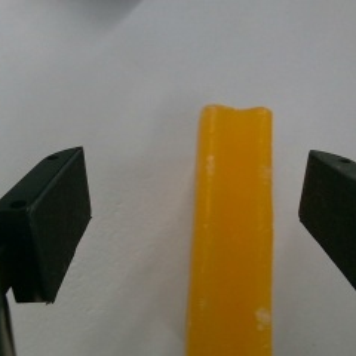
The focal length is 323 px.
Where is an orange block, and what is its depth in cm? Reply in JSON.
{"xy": [232, 230], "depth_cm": 11.8}
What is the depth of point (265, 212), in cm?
11.9
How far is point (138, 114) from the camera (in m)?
0.200
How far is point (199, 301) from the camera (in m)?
0.113
